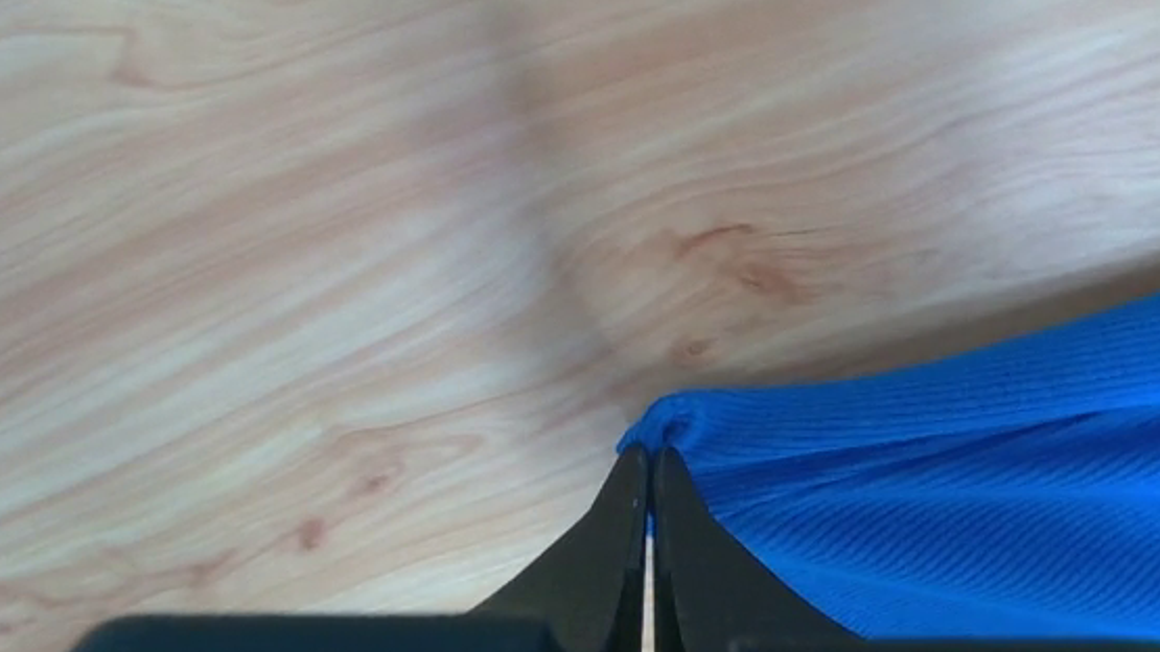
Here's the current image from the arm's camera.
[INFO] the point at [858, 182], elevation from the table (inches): 0
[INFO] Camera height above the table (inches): 6
